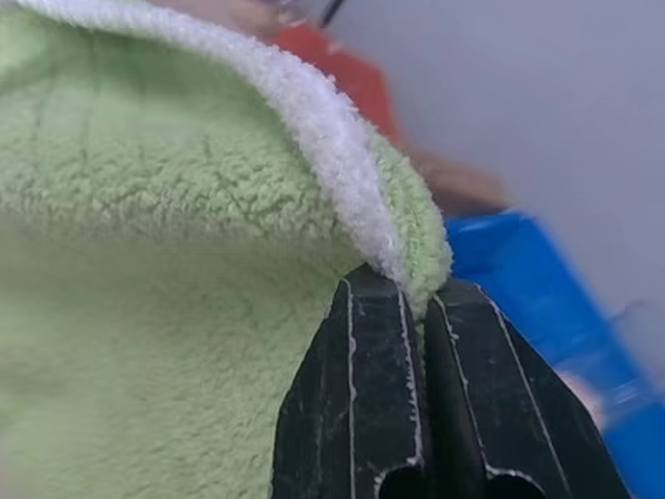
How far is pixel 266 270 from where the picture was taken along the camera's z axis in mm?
104

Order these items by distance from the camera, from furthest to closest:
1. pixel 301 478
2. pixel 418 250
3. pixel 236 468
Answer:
pixel 236 468 → pixel 418 250 → pixel 301 478

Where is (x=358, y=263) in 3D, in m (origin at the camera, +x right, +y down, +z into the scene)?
(0.004, 0.002, 0.095)

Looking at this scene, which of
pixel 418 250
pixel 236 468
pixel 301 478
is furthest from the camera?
pixel 236 468

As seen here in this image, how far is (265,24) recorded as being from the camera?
63.0 centimetres

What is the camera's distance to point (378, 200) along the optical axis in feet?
0.28

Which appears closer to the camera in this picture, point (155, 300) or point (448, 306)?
point (448, 306)

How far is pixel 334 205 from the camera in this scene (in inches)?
3.50

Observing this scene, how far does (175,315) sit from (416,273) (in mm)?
56

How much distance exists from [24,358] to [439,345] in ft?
0.41

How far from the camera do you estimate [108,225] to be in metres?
0.12

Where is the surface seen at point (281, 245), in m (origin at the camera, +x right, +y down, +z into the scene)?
(-0.007, -0.001, 0.099)

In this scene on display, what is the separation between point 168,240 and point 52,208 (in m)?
0.03

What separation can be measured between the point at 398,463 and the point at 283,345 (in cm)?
5.1

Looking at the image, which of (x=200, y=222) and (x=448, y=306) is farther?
(x=200, y=222)

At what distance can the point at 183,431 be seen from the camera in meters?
0.12

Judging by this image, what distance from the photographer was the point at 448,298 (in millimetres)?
82

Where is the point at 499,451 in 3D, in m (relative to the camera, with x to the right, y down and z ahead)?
(0.016, 0.019, 0.062)

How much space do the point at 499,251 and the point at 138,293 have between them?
1.673 feet

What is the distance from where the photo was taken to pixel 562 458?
0.06m

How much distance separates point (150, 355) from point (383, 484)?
0.270 ft

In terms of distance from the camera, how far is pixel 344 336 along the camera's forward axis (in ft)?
0.24
